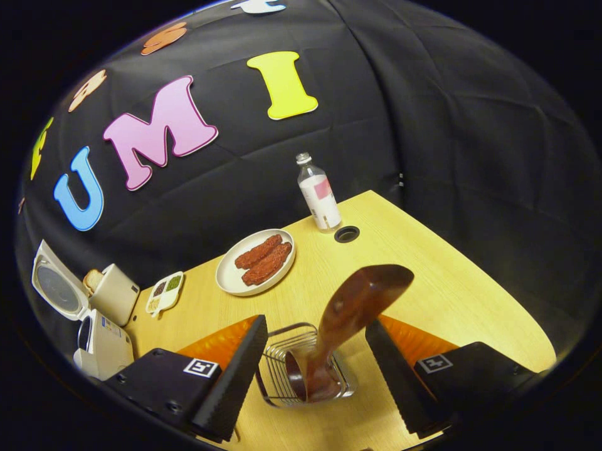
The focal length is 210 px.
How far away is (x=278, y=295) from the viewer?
0.347 metres

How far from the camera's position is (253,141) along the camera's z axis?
545mm

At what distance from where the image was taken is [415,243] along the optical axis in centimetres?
32.2

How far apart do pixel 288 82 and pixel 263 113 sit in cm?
15.0

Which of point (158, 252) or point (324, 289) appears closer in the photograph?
point (324, 289)

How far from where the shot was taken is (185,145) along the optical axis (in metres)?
0.481

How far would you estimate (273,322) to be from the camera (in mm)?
296

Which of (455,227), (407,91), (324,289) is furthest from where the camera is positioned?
(455,227)

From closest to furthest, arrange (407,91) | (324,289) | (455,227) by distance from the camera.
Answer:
(324,289) < (407,91) < (455,227)

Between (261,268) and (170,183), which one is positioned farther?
(170,183)

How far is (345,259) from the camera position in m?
0.364

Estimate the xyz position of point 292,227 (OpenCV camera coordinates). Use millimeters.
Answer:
(-23, 5, 548)

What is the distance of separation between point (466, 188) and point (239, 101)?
2.608ft

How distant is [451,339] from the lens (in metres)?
0.154

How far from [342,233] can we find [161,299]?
555mm

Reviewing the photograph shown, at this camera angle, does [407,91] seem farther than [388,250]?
Yes

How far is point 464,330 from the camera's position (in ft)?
0.502

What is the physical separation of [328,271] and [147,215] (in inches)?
23.85

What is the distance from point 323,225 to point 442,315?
319 millimetres

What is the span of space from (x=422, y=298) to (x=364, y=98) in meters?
0.740

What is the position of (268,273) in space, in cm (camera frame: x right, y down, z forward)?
(-6.6, 10.9, 39.2)

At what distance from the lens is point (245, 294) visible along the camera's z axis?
36.2 cm

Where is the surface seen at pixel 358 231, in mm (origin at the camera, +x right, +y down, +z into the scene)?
(123, 14, 417)
